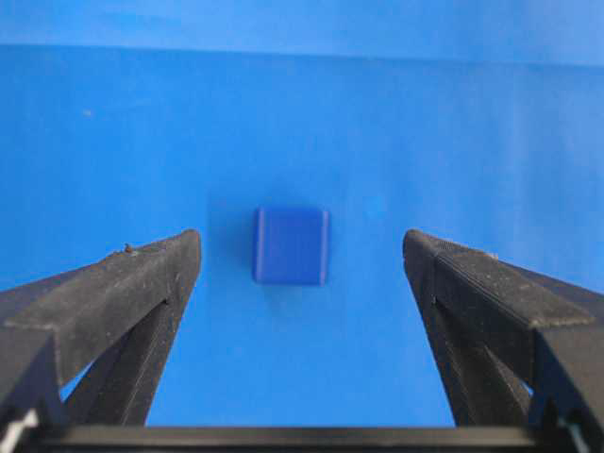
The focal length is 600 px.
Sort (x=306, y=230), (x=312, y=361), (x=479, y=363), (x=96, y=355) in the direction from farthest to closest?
(x=312, y=361) → (x=306, y=230) → (x=479, y=363) → (x=96, y=355)

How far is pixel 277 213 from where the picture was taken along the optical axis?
314 millimetres

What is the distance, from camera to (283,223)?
12.33 inches

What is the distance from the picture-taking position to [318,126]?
0.354 m

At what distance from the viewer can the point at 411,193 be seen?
0.354 m

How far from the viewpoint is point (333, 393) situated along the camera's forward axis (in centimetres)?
34.8

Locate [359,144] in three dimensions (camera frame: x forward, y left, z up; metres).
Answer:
(0.354, -0.040, 0.046)

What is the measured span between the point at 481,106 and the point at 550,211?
0.075 m

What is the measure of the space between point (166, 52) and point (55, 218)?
0.382 feet

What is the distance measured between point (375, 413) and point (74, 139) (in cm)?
23.7

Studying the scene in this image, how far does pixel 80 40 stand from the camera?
0.350 meters

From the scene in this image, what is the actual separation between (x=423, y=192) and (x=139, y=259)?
0.249 meters

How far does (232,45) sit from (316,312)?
164 mm

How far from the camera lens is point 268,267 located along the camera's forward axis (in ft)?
1.024

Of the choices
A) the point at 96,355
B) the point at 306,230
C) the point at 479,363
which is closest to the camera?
the point at 96,355

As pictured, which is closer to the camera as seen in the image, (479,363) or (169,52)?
(479,363)

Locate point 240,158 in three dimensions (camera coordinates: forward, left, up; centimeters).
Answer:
(35.2, 3.0, 3.8)

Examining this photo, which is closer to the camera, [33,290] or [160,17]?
[33,290]

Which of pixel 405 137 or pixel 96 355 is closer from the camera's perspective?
pixel 96 355

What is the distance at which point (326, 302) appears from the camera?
1.149 ft

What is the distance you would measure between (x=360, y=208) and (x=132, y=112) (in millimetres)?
144

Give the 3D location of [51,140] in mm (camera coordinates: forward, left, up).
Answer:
(348, 139, 48)

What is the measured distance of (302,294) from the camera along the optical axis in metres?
0.350
